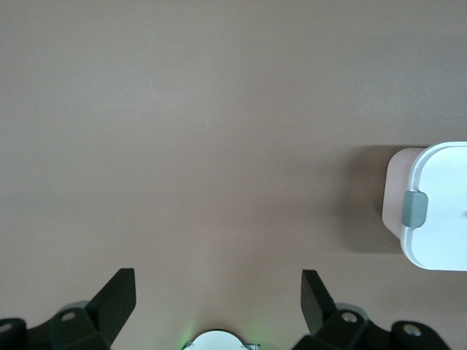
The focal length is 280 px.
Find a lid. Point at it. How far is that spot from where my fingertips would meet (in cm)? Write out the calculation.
Where the fingertips would meet: at (218, 284), depth ≈ 16.4 cm
Lid: at (433, 240), depth ≈ 51.0 cm
Forward = object depth − fingertip depth = 51.0 − 16.4 = 34.6 cm
Right of the fingertips ≈ 37.1 cm
Down from the fingertips ≈ 5.1 cm
Straight-line distance = √(forward² + right² + down²) = √(34.6² + 37.1² + 5.1²) = 51.0 cm
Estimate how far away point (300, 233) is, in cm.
67.6
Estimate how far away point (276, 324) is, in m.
0.723
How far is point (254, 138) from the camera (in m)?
0.635
